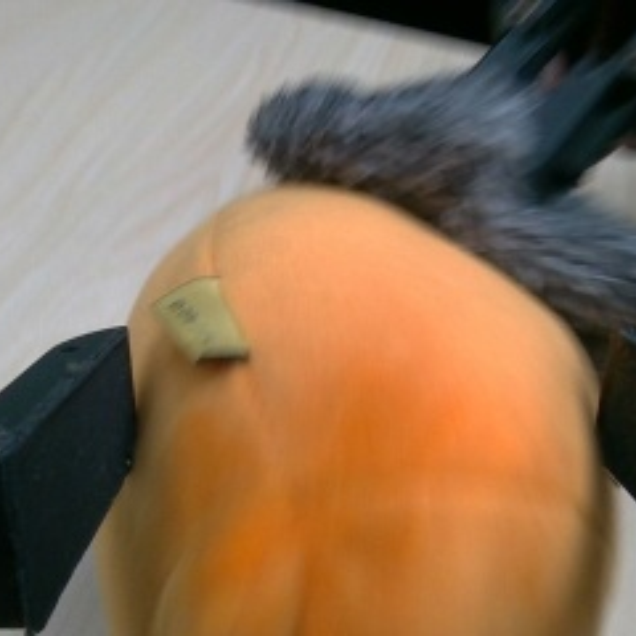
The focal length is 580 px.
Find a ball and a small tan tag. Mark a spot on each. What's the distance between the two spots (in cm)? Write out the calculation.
Ball: pixel (377, 438), depth ≈ 8.7 cm
Small tan tag: pixel (202, 319), depth ≈ 9.9 cm
Offset across the image ≈ 3.4 cm
Depth offset = 9.9 - 8.7 = 1.2 cm
Straight-line distance = sqrt(offset across the image^2 + depth offset^2) = sqrt(3.4^2 + 1.2^2) = 3.6 cm
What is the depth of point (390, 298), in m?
0.11
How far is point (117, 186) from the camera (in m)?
0.28
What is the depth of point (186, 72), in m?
0.35
